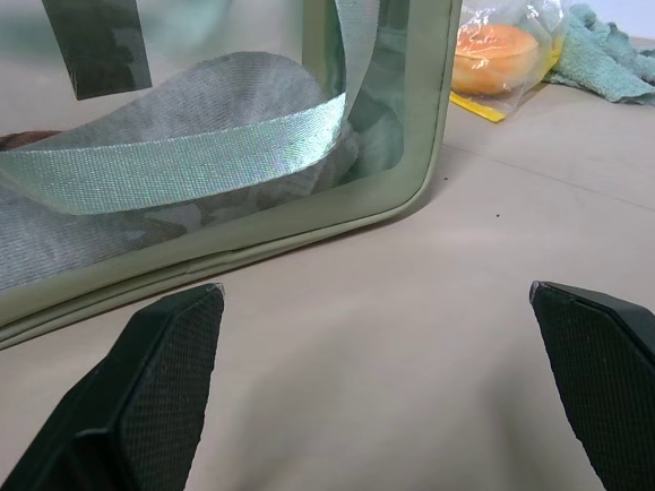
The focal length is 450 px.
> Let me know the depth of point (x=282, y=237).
Approximately 19.8 cm.
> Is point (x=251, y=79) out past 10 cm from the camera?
Yes
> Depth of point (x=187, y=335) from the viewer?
Estimated at 7.9 cm.
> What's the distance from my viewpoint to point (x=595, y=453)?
I'd estimate 7.5 cm.
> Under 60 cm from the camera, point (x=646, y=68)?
Yes
